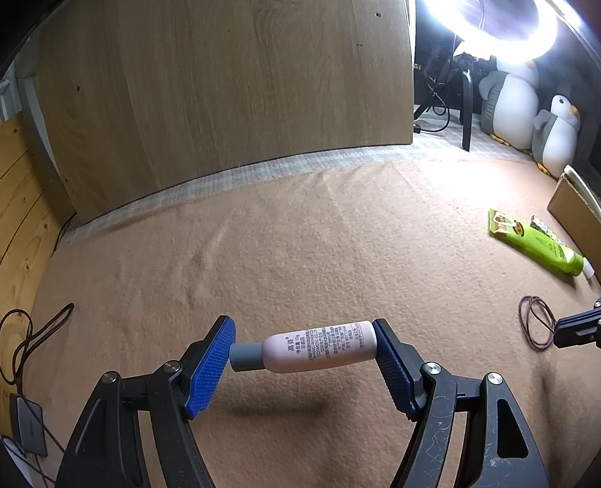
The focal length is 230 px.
distance camera pixel (386, 303)
Report lengths in millimetres. Answer: ~151 mm.
I want to know how far pixel (149, 356) is from the camera. Report lengths in millimetres. Answer: ~133 mm.
How long would a straight line from pixel (311, 301) to pixel (149, 356) be (millimetres)? Answer: ~130 mm.
Measure how far pixel (386, 303) and pixel (476, 175) are from each other. Report lengths in millimetres. Answer: ~260 mm.
Which lies at the greater depth: pixel (117, 360) or pixel (225, 109)? Answer: Pixel (225, 109).
Pixel (311, 301) or pixel (476, 175): which one is farther away from the camera? Answer: Pixel (476, 175).
